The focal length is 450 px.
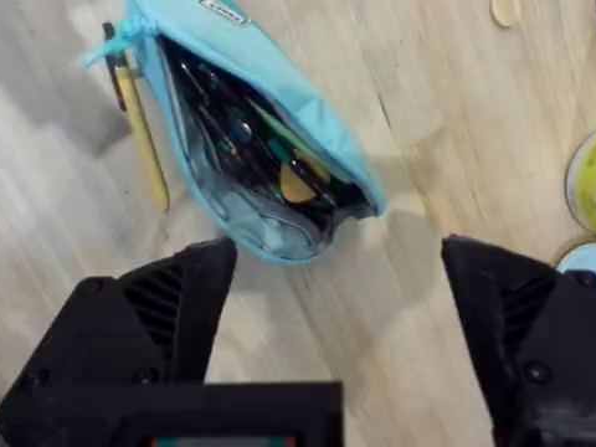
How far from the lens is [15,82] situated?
1.195ft

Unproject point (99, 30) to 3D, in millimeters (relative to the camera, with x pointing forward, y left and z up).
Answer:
(360, 151, 149)

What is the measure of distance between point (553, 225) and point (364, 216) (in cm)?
19.7

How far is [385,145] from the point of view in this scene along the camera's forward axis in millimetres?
385

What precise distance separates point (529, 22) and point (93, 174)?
0.386m

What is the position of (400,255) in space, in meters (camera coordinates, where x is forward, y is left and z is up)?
(0.403, -0.092, -0.029)

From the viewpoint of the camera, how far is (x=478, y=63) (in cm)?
37.7

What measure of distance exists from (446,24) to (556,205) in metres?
0.193

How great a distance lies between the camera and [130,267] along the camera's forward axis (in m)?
0.394

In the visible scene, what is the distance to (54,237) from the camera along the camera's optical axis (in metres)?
0.386

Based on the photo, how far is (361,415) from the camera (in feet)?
1.406

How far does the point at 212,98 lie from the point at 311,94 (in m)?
0.083

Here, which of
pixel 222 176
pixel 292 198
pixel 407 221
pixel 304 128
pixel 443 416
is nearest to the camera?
pixel 304 128

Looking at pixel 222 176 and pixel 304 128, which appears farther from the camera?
pixel 222 176

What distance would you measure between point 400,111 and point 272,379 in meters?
0.265

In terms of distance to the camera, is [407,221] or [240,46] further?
[407,221]

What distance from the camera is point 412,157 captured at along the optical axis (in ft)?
1.274

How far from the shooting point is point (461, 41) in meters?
0.373

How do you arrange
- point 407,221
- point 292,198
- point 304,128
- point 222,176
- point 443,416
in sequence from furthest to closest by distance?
point 443,416 → point 407,221 → point 292,198 → point 222,176 → point 304,128

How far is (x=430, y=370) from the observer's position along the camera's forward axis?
16.70 inches

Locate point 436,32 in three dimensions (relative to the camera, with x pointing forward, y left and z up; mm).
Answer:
(371, -116, 161)

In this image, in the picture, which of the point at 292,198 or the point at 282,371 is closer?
the point at 292,198

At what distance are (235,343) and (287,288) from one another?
0.221 feet
